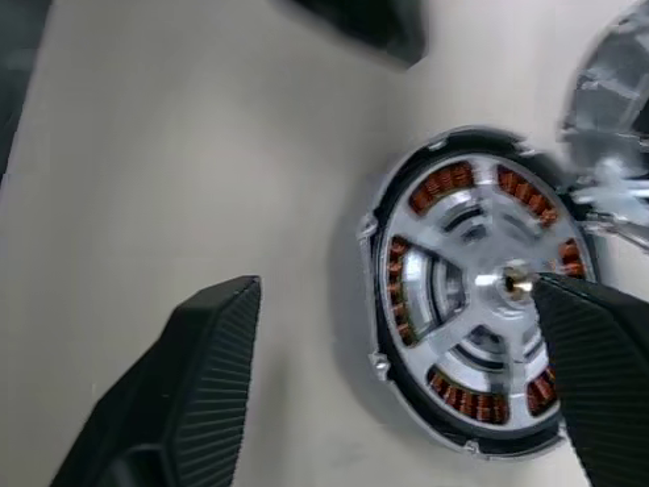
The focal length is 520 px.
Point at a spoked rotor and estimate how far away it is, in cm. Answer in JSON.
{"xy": [477, 316], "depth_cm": 15.2}
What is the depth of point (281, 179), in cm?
15.4
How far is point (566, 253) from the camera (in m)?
0.169
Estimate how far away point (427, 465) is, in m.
0.160
